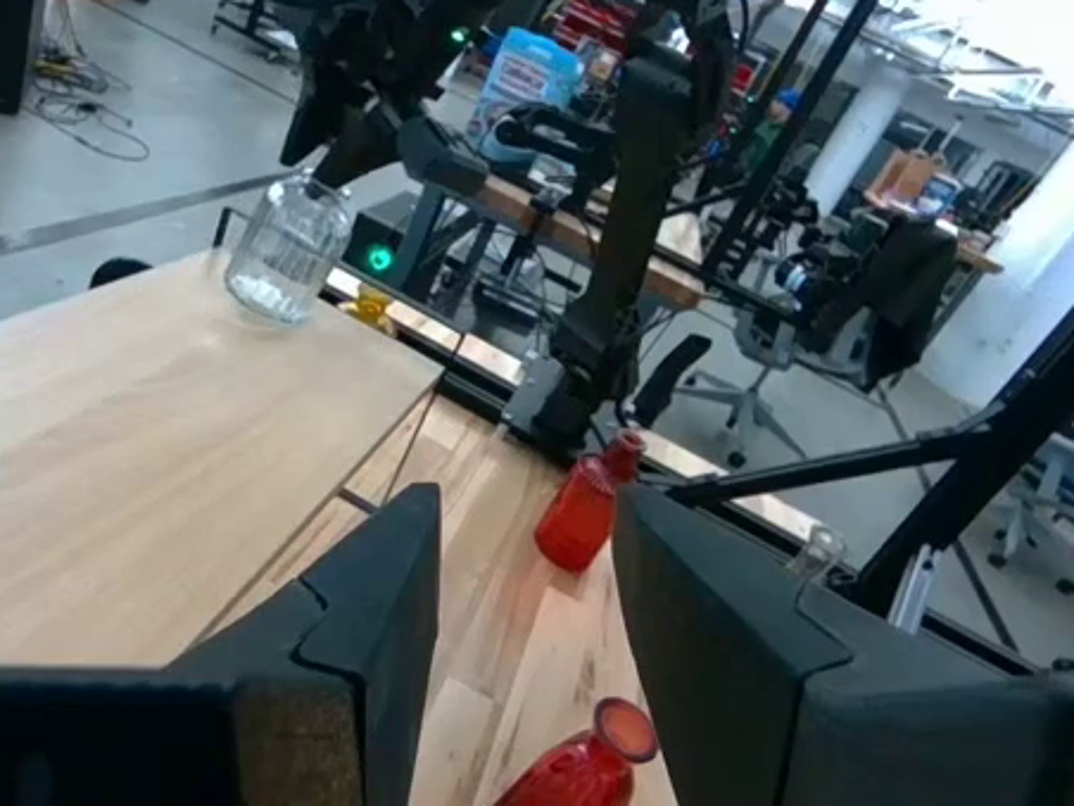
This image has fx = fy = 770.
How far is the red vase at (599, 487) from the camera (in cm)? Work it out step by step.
True size ~ 13.0 cm
Edge pixels: (554, 560), (634, 433)
Size in pixels = sqrt((634 - 554)**2 + (560 - 433)**2) = 150 px
Depth = focal length * true size / size in pixels = 770 * 13.0 / 150 = 66.7 cm
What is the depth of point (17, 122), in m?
2.990
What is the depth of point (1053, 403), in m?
0.675
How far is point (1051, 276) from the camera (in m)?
4.532
